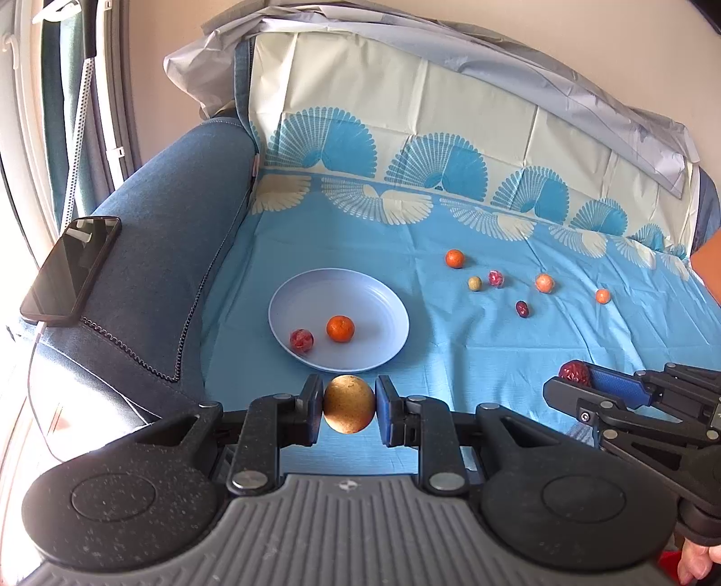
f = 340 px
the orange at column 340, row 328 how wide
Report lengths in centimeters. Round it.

4 cm

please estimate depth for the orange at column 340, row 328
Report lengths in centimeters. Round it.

45 cm

